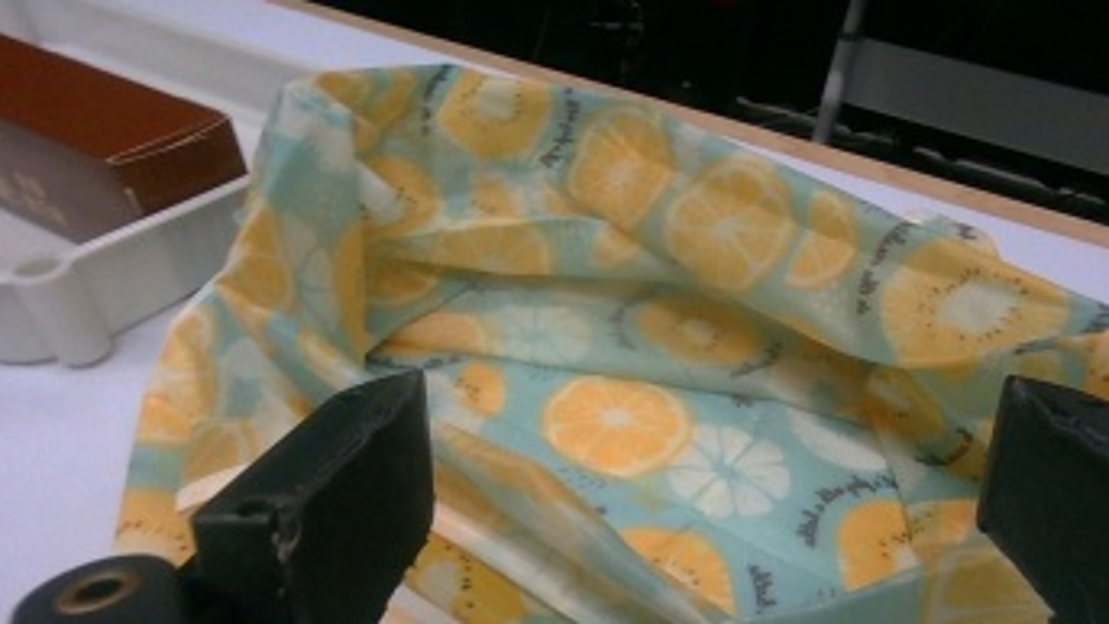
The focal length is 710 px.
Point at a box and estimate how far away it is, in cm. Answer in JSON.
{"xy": [82, 147], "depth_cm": 24.1}
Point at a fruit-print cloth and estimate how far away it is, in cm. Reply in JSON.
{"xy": [716, 350], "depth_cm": 27.0}
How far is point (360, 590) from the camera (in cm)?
7.5
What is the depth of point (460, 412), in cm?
24.2
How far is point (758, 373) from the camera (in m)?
0.263
